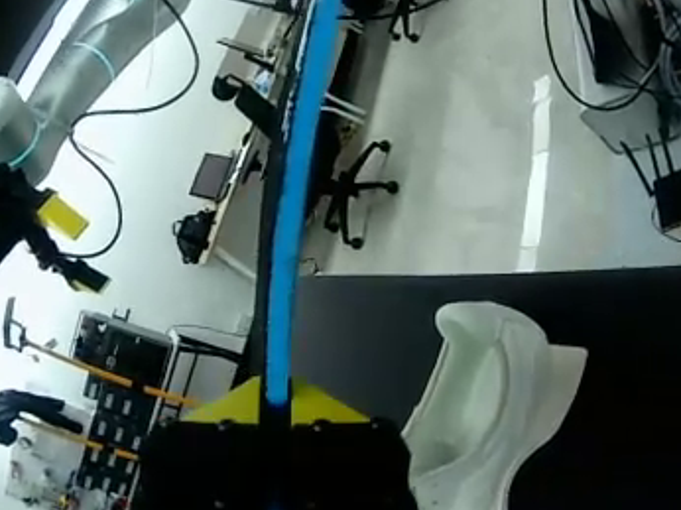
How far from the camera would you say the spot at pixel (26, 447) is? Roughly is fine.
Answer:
The depth is 2.4 m.
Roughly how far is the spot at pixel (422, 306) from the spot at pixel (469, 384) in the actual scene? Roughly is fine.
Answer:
~0.2 m
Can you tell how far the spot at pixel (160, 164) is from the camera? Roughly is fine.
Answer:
It's about 3.0 m away.
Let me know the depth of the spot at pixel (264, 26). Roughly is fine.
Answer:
Approximately 3.3 m.
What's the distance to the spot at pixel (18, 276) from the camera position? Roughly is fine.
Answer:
That's 2.5 m.
